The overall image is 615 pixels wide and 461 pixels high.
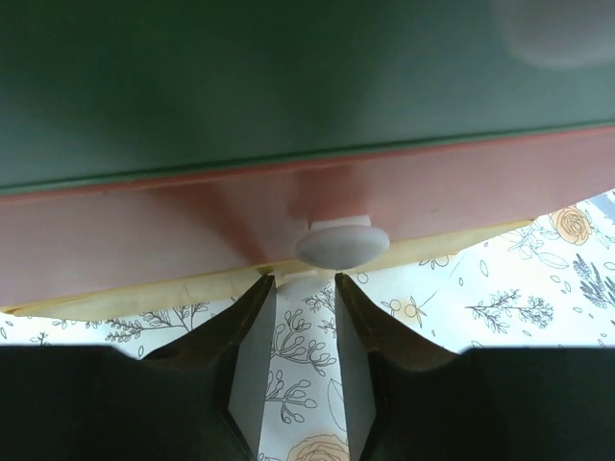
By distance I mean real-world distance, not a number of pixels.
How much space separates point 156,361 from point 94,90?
47 millimetres

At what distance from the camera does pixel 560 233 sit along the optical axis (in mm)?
234

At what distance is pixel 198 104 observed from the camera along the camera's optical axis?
60 millimetres

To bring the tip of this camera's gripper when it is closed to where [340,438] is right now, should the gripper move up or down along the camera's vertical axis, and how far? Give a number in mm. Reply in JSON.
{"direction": "down", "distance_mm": 79}

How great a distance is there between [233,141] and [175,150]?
11 millimetres

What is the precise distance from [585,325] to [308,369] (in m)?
0.167

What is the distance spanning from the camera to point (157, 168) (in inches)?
2.88

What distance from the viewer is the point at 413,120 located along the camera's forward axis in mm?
70

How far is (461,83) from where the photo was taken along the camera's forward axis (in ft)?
0.205

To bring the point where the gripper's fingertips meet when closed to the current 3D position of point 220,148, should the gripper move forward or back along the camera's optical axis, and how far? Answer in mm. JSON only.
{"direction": "back", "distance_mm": 79}

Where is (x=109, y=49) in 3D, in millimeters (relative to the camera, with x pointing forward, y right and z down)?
(49, -26, -24)

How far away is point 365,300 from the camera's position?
0.369 feet

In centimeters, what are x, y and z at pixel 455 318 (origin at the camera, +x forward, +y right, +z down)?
(20.7, 8.1, 4.6)

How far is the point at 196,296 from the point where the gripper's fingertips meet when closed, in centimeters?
5.8

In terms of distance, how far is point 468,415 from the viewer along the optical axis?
3.3 cm

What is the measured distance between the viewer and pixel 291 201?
3.54 inches

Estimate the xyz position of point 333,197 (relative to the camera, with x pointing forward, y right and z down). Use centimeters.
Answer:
(9.2, 0.6, -0.9)

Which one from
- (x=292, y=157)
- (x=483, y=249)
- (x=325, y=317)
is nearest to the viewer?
(x=292, y=157)

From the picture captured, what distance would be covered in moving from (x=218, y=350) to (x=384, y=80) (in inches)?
2.32

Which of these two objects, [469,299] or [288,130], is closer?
[288,130]

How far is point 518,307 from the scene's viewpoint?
21.5cm

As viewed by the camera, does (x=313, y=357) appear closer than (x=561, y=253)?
Yes

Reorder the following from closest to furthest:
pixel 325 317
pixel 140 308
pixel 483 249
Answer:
pixel 140 308 → pixel 325 317 → pixel 483 249

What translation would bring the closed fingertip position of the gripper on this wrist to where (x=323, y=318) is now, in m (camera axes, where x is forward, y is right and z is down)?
(0.046, 0.009, 0.024)

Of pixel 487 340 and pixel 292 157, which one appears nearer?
pixel 292 157

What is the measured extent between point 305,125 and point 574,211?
0.244 meters

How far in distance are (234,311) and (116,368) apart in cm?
6.9
